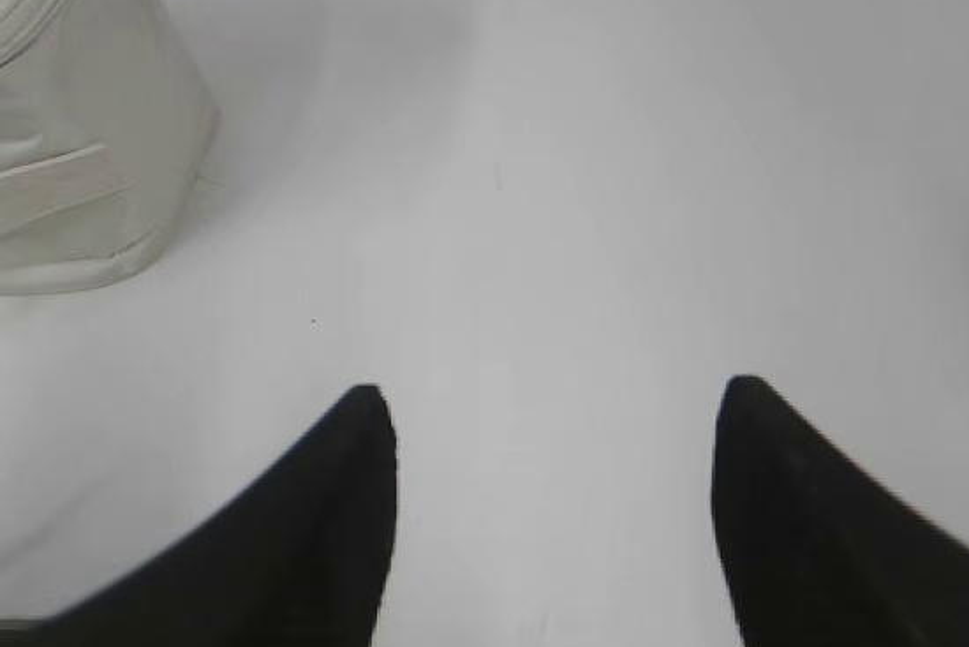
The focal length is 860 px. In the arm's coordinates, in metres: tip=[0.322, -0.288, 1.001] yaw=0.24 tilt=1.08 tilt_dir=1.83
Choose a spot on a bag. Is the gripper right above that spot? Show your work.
Bag: pixel (78, 129)
Going straight down, the gripper lands: below the image
Error right in the image ~ -0.197 m
Error up in the image ~ 0.215 m
Image right, in the arm's axes = (cos(yaw), sin(yaw)) = (cos(0.24), sin(0.24)) = (0.971, 0.238)
Image up, in the arm's axes = (-sin(yaw), cos(yaw)) = (-0.238, 0.971)
Move = error right * image right + error up * image up = -0.197 * (0.971, 0.238) + 0.215 * (-0.238, 0.971) = (-0.242, 0.162) m
New position = tip + move = (0.322, -0.288) + (-0.242, 0.162) = (0.080, -0.126) m
Distance to move = sqrt((-0.242)**2 + 0.162**2) = 0.291 m
Lined up (within 0.02 m)? 0.291 >= 0.02, so no
